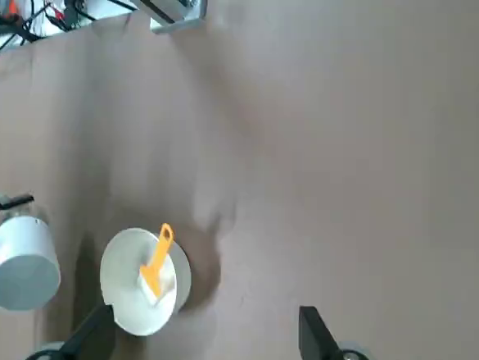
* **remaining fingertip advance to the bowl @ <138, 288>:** 10 inches
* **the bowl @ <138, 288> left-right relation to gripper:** Left
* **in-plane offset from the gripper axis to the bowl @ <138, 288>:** Left: 4 inches, down: 4 inches
